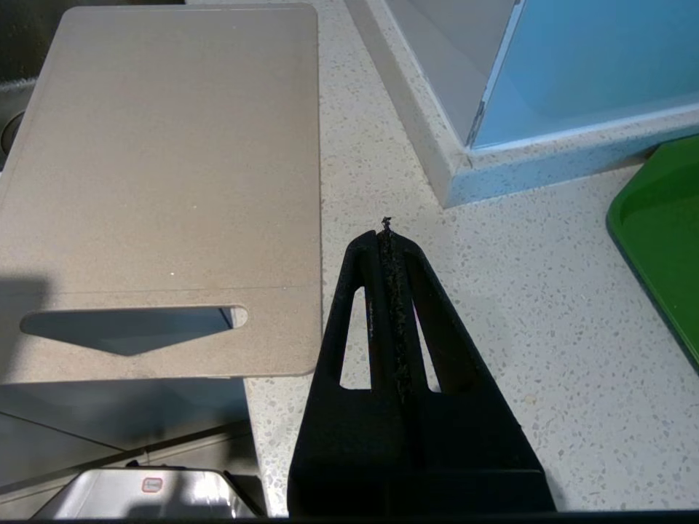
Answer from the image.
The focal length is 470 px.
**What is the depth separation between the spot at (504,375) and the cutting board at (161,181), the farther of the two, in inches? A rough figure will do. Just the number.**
3

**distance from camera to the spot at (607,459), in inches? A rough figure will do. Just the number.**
11

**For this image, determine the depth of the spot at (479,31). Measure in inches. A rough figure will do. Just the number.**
11

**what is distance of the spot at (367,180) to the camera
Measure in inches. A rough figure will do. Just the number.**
15

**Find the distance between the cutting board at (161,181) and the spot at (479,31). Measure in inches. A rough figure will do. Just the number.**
10

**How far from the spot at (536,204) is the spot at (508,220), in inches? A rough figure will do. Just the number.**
1

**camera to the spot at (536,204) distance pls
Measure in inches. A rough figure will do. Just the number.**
14

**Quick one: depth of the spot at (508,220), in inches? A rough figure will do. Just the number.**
14

